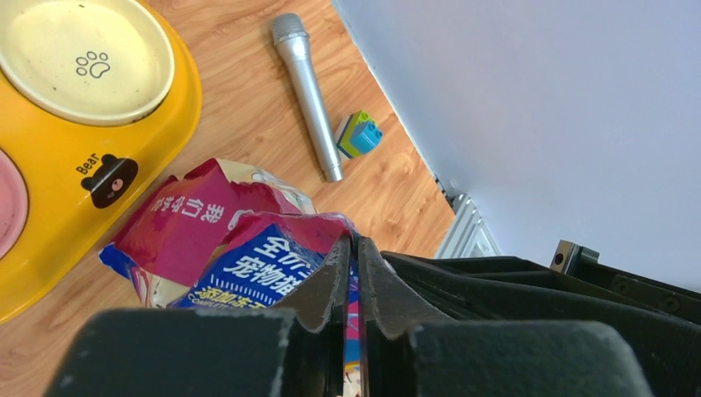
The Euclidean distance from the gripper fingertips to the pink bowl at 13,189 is 29.1 centimeters.
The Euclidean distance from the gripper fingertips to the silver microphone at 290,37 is 40.2 centimeters.
